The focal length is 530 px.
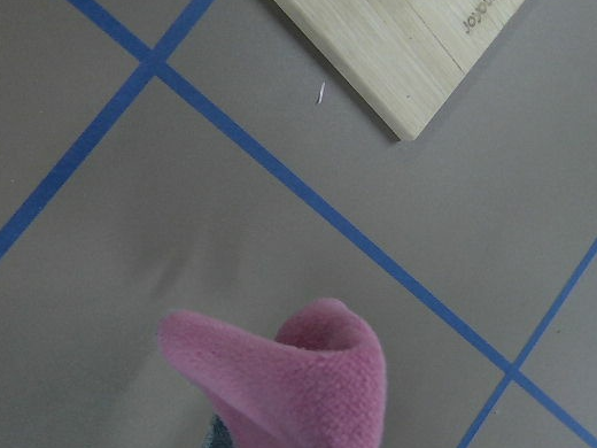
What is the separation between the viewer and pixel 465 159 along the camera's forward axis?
16.44 inches

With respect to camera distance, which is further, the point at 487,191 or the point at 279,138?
the point at 487,191

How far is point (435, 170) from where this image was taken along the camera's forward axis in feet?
1.341

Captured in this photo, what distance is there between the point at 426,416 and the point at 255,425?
0.953 ft

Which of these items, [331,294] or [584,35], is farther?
[584,35]

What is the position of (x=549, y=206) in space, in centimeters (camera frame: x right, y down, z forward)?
(21.7, -1.5, 45.9)

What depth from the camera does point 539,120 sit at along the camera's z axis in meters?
0.440

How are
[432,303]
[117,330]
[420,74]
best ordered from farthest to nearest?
[432,303] → [420,74] → [117,330]

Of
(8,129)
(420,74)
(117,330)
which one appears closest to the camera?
(8,129)

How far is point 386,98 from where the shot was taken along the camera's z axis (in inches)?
14.51

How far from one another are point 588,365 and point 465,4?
35.9cm

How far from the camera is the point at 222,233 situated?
1.156 ft

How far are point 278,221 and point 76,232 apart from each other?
127 millimetres

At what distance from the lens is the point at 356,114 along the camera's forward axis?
37.6cm

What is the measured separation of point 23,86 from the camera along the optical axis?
0.297m

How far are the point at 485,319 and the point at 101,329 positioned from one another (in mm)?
305

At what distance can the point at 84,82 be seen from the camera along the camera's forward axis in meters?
0.308

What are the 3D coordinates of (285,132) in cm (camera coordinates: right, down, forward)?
(-0.9, -6.1, 35.8)

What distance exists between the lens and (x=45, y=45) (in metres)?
0.297

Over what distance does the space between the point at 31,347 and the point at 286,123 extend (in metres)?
0.210

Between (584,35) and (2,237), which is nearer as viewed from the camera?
(2,237)

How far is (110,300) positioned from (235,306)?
81mm

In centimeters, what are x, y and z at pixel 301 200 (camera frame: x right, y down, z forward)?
(0.2, -1.6, 37.0)
